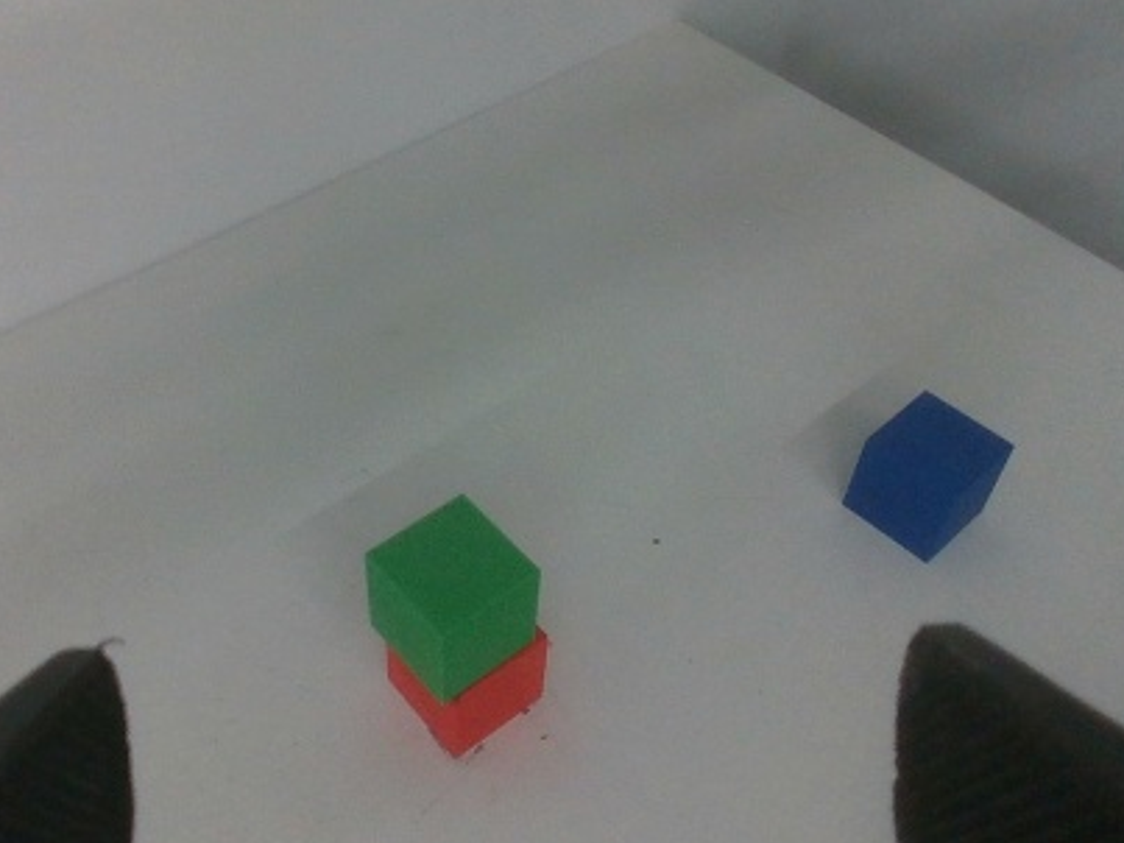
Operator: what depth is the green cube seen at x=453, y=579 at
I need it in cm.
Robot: I'd say 49.2 centimetres.
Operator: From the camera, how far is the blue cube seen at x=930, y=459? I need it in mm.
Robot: Looks like 593 millimetres.
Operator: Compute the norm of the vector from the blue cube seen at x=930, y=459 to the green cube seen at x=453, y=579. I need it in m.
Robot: That's roughly 0.248 metres.
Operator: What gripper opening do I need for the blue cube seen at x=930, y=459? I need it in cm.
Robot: Best guess: 6.4 centimetres.
